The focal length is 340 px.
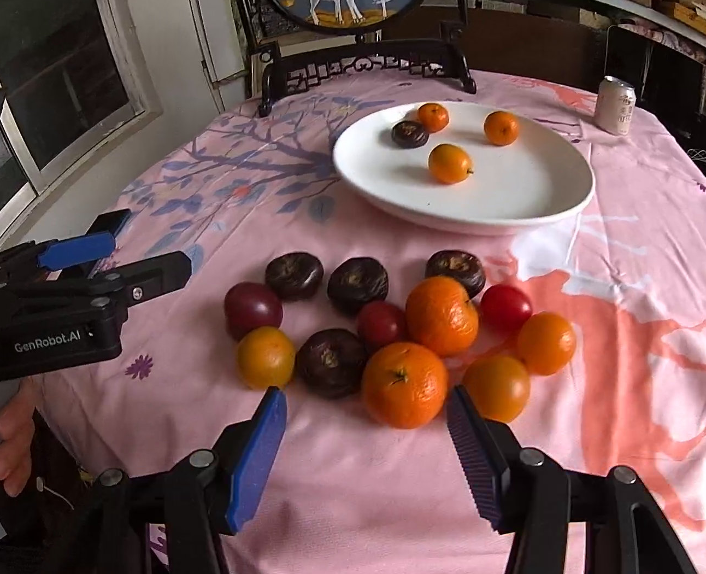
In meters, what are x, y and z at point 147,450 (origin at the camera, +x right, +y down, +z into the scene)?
(-0.123, 0.093, 0.154)

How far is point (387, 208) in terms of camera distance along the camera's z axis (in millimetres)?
252

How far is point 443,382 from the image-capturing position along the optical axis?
15.5 cm

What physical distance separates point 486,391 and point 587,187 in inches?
8.63

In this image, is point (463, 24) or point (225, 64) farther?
point (225, 64)

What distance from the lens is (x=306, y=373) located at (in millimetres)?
180

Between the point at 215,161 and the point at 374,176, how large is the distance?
26.8 cm

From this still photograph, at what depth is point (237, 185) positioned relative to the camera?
1.215ft

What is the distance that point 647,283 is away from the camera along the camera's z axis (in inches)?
7.66

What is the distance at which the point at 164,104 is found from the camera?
3.641 ft

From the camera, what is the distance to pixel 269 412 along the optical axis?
99mm

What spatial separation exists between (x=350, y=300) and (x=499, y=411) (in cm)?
11.2

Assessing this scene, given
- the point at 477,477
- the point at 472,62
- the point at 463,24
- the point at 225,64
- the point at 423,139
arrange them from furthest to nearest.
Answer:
the point at 225,64
the point at 472,62
the point at 463,24
the point at 423,139
the point at 477,477

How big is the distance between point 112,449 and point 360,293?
193 mm

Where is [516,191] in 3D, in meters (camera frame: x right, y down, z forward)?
(0.151, -0.092, 0.281)

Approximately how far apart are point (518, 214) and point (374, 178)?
138mm

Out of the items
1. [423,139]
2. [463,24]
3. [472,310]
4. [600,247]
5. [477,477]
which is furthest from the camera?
[463,24]

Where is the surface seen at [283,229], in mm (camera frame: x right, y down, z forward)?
(-62, -52, 296)

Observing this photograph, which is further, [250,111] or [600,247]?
[250,111]

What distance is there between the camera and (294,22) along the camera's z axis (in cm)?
46.2

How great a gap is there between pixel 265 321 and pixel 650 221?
0.37m

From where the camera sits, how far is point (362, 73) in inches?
24.93

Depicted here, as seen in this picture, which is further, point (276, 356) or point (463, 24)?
point (463, 24)
